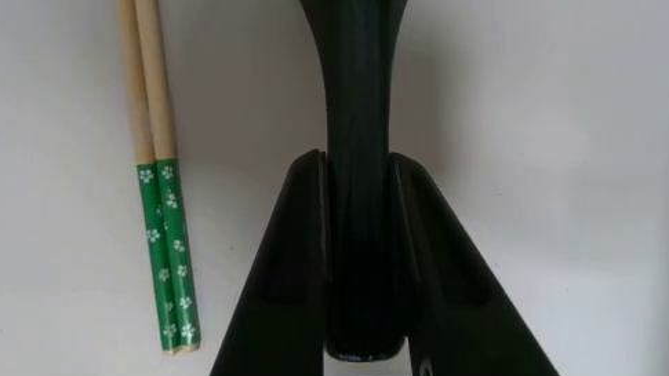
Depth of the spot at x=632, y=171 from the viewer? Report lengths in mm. 183 mm.
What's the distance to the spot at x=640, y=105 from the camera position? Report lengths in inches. 6.9 in.
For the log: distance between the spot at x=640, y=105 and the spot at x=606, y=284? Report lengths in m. 0.073 m.
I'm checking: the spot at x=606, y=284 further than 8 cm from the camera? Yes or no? Yes.
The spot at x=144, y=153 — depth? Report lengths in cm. 17.7 cm.
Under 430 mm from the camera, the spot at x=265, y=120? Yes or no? Yes.
